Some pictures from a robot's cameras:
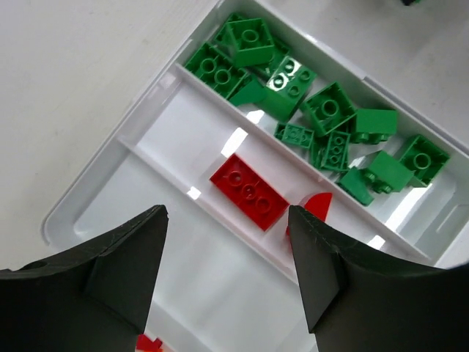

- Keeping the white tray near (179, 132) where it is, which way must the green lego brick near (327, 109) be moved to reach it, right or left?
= left
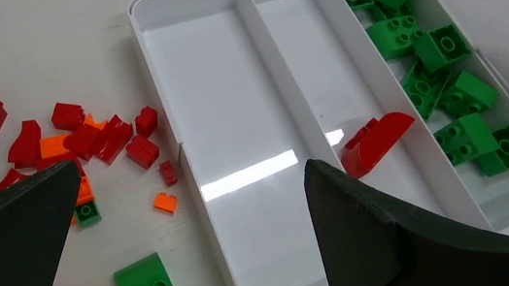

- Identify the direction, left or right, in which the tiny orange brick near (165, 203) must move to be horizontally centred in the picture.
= right
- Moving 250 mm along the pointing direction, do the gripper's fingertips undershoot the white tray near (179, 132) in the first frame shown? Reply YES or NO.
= NO.
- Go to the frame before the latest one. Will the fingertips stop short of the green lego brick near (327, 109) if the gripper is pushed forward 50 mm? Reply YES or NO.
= YES.
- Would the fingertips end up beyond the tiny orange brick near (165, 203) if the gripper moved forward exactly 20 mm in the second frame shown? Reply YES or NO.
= NO.
